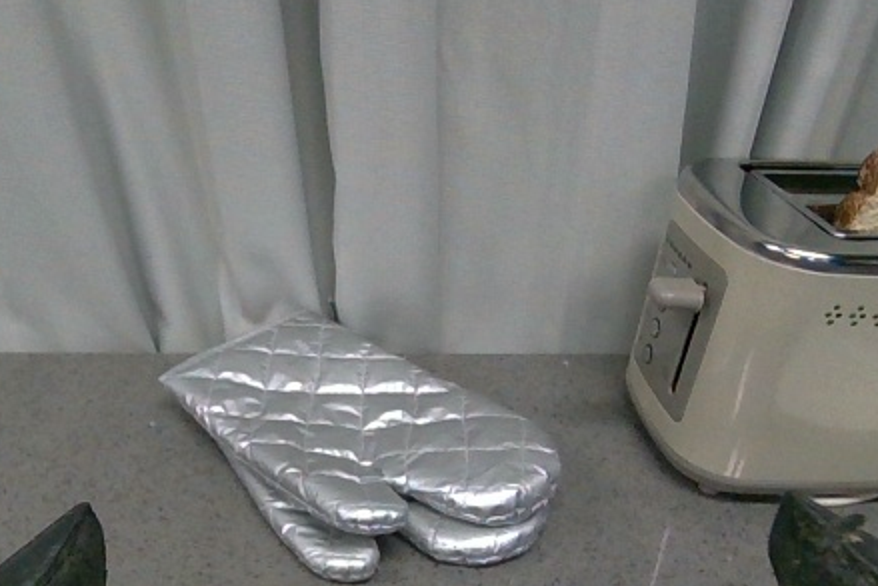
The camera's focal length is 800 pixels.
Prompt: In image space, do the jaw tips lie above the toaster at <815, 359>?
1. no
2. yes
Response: 1

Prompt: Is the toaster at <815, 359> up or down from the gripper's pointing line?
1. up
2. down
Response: 2

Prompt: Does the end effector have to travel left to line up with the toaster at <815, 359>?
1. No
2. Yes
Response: 1

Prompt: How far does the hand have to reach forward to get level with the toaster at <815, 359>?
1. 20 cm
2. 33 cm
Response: 2

